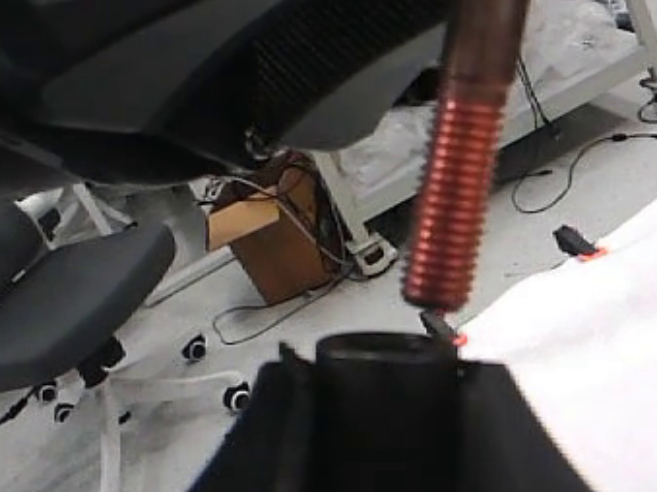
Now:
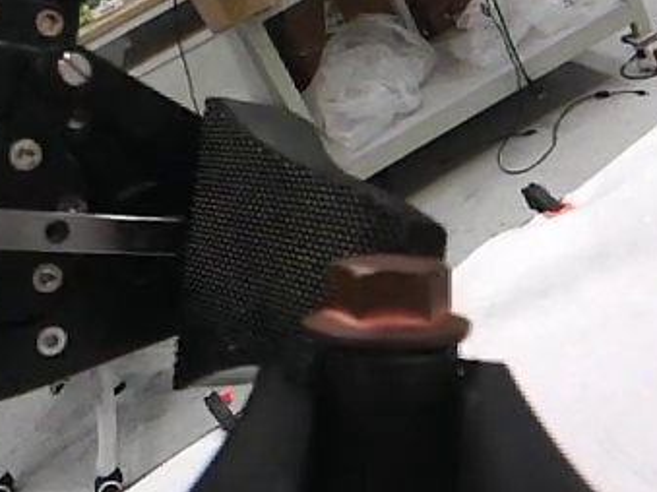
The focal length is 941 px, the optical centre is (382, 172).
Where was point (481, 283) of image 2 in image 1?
[514, 326]
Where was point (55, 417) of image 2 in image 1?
[59, 445]
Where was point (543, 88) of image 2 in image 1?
[560, 129]
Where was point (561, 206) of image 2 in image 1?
[594, 250]
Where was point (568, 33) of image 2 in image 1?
[587, 76]
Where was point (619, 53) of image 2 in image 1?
[636, 96]
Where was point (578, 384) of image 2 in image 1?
[618, 434]
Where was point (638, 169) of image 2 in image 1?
out of view
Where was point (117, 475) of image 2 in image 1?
out of view
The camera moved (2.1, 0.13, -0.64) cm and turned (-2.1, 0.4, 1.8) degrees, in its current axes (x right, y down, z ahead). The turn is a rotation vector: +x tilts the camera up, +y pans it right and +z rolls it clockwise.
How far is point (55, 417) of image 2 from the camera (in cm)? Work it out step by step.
In image 1: (59, 445)
Lens distortion: small
Without the rotation = (59, 445) rotated by (2.1, -0.4, -1.8) degrees = (63, 419)
Shift in x = 63 - 55 = 8 px, too small to triangulate
Estimated depth ≈ 245.8 cm
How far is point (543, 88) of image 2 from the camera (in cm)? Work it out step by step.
In image 1: (560, 129)
Lens distortion: small
Without the rotation = (560, 129) rotated by (2.1, -0.4, -1.8) degrees = (552, 89)
Shift in x = 552 - 543 = 9 px, too small to triangulate
Estimated depth ≈ 280.2 cm
